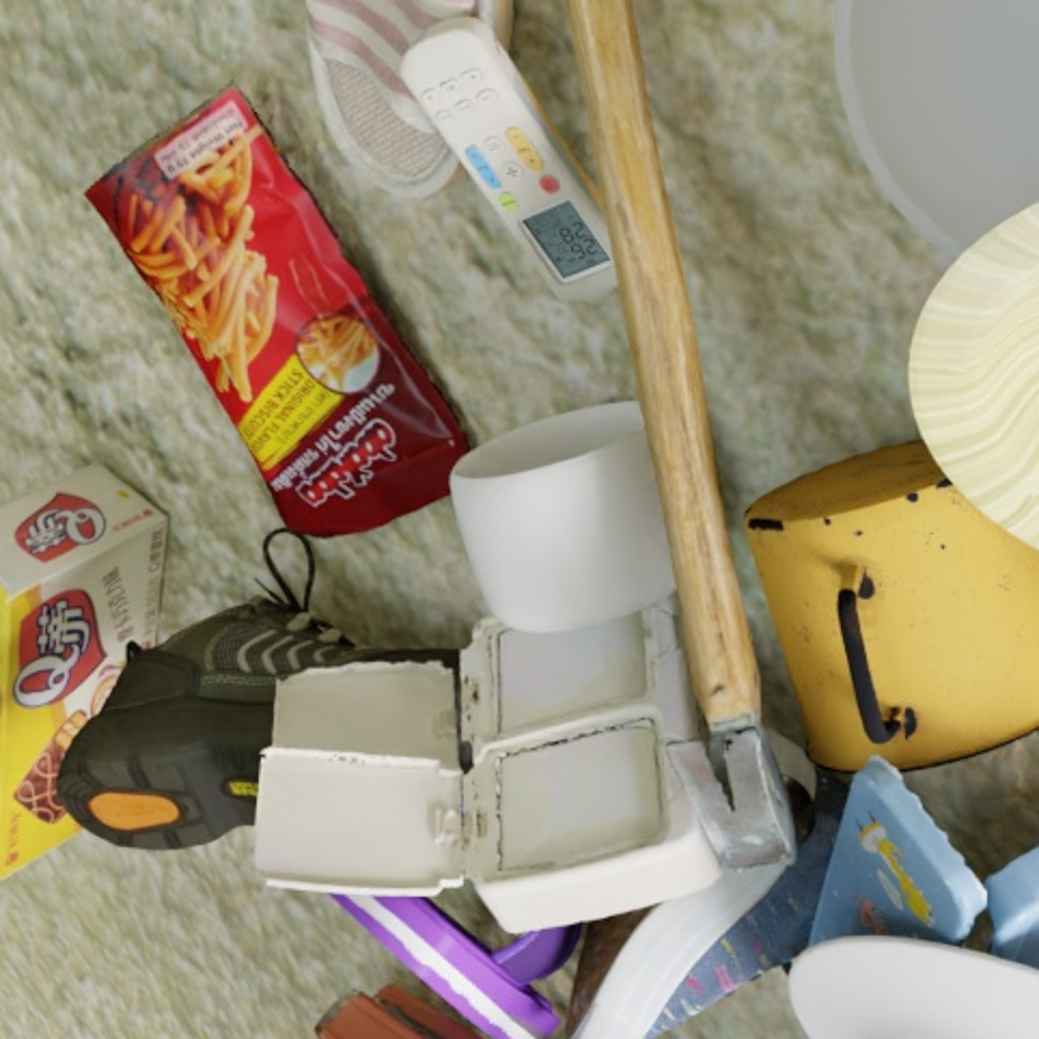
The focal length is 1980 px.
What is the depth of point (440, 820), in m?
0.765
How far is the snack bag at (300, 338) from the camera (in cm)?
92.4
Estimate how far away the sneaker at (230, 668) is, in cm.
97.5
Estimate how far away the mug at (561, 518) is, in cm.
80.2
